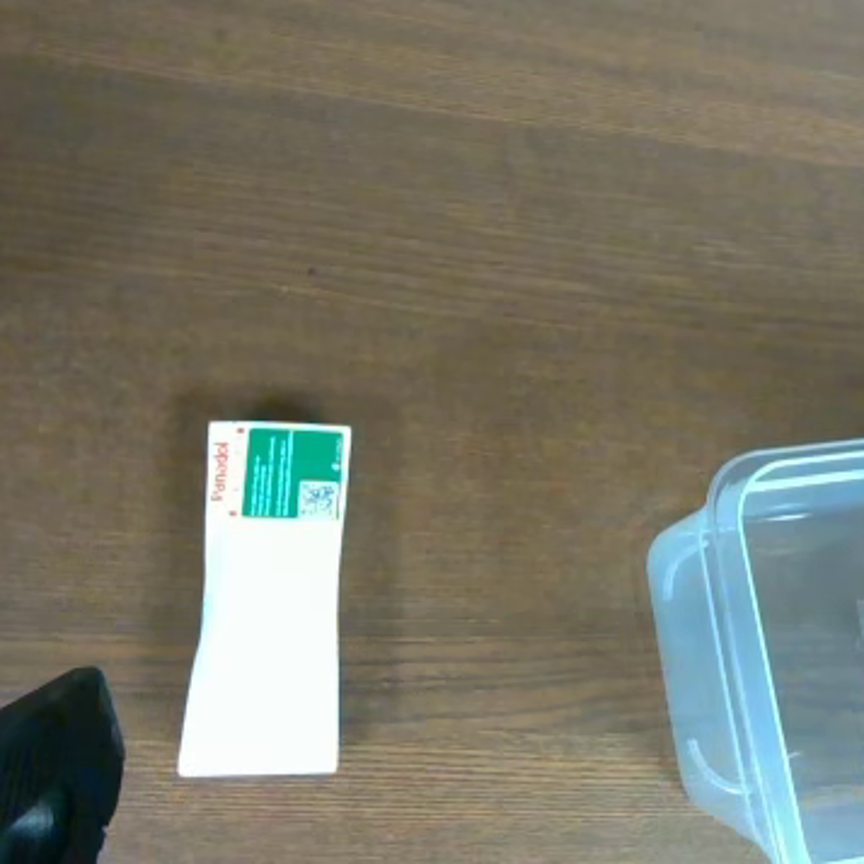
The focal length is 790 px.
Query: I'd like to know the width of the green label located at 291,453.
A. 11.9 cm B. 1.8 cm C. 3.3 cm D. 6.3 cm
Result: C
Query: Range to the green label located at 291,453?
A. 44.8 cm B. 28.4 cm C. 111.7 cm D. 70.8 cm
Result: B
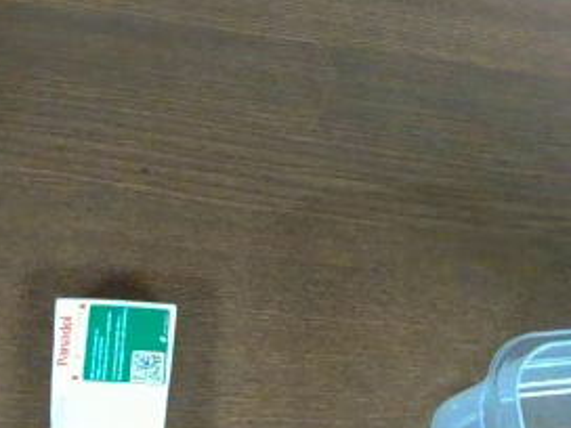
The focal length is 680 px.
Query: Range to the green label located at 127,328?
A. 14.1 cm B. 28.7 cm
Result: B
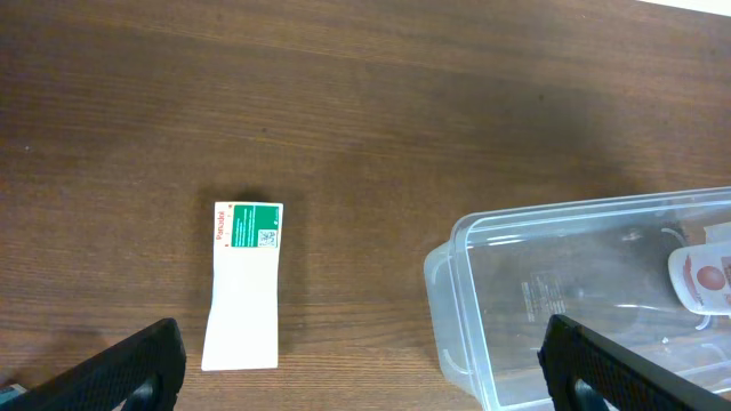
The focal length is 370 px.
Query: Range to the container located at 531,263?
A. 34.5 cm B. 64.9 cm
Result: A
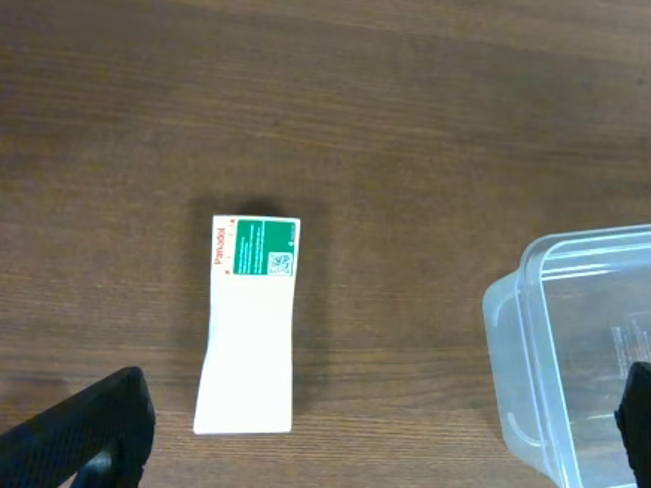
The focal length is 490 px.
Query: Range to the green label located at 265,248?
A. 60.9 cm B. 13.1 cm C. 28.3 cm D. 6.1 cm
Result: C
